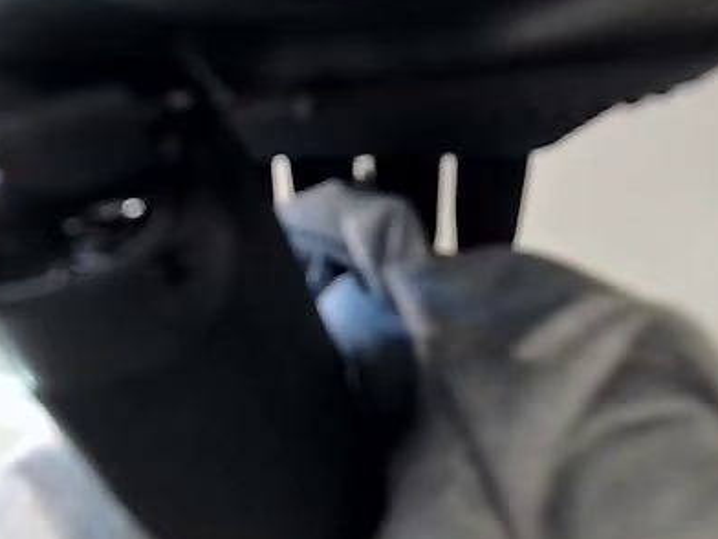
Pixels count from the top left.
Input: Let me know the depth of the spot at pixel <65, 160>. Reply in plain English.
Output: It's roughly 6.5 cm from the lens.
Input: Find the distance between the spot at pixel <140, 455> and the camera. Reply in plain English.
Output: About 7.9 cm from the camera.
Input: Could you estimate how far the spot at pixel <446, 477> is from the camera? Reply in plain English.
Output: About 8.7 cm from the camera.
Input: For this photo, is the spot at pixel <176, 352> or the spot at pixel <365, 283> closer to the camera? Reply in plain English.
Output: The spot at pixel <176, 352>, I think.
Input: If you measured straight from the spot at pixel <85, 327> to the spot at pixel <140, 455> with a ruler, what would you get? Reply in plain English.
Output: roughly 2.2 cm
Input: depth of the spot at pixel <85, 327>
Reply in plain English.
Output: About 6.9 cm.
Input: the camera and the spot at pixel <176, 305> more than 9 cm apart? Yes or no?
Output: No.
